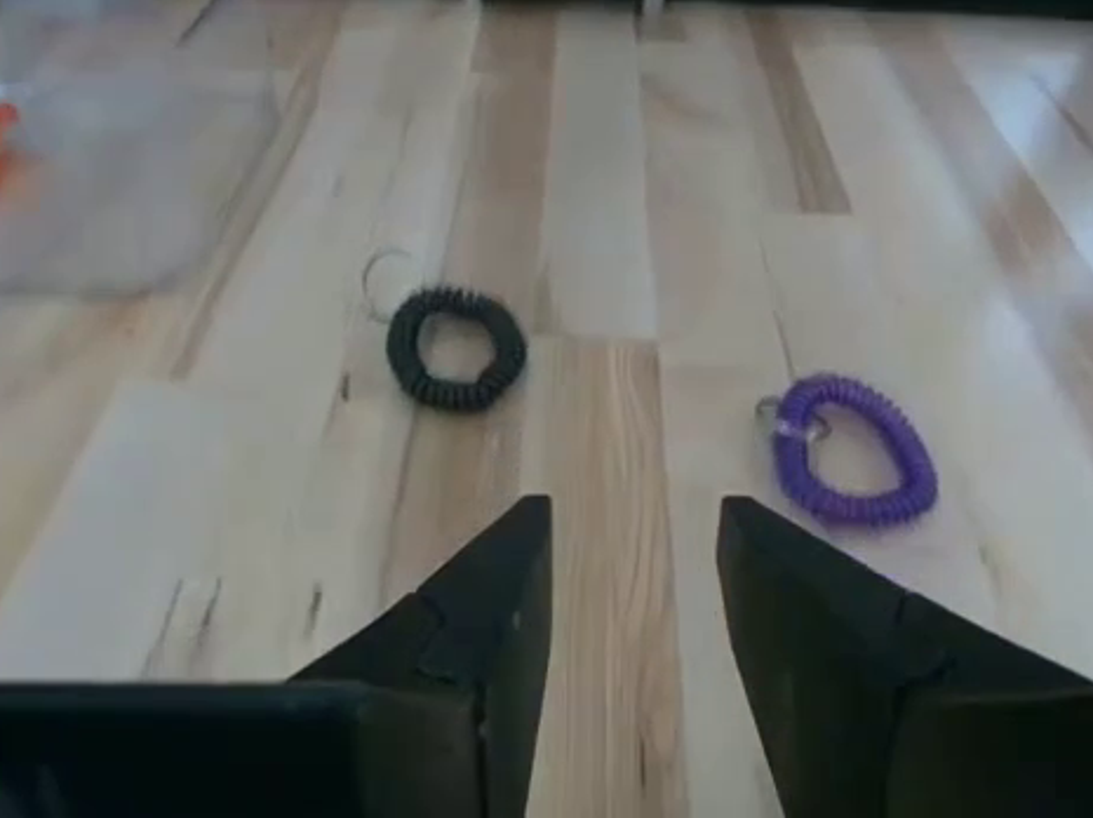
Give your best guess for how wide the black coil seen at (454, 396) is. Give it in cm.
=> 4.5 cm
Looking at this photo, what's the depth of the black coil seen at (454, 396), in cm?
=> 23.7 cm.
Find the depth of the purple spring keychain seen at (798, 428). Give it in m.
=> Roughly 0.230 m from the viewpoint.
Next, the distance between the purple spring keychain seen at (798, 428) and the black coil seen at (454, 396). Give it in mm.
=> That's roughly 105 mm.
